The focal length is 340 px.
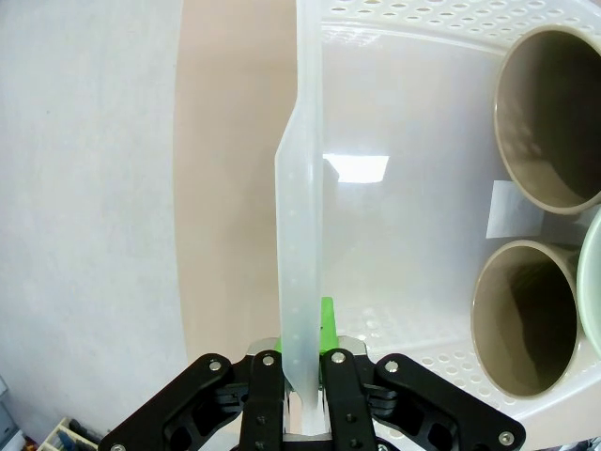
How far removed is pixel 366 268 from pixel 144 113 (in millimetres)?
1172

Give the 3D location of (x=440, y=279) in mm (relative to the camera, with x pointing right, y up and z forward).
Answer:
(92, -32, 208)

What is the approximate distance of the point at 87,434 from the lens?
6.865 ft

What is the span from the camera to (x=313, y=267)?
99 millimetres

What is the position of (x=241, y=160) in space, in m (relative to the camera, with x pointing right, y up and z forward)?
(-0.042, 0.050, 0.238)

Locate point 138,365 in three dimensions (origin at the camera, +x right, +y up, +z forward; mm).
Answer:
(-853, -716, 1557)

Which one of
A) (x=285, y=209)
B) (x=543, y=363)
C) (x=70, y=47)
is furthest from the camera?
(x=70, y=47)

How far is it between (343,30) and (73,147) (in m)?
1.455

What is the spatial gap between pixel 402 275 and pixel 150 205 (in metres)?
1.202

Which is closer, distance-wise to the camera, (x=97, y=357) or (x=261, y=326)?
(x=261, y=326)

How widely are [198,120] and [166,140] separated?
100.1cm

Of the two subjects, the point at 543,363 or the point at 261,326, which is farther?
the point at 261,326

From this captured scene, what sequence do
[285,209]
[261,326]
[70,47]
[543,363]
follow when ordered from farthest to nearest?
[70,47]
[261,326]
[543,363]
[285,209]

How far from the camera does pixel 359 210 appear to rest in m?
0.195

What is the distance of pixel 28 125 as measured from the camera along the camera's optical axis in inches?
47.31

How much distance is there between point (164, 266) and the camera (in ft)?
4.268

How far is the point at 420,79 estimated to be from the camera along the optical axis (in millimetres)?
171

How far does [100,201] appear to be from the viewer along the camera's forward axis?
125.7cm

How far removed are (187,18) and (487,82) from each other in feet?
0.693

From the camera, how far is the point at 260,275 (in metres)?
0.267

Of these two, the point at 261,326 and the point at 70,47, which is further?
the point at 70,47

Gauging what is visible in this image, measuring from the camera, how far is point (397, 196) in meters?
0.192

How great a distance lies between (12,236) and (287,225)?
2.137 meters
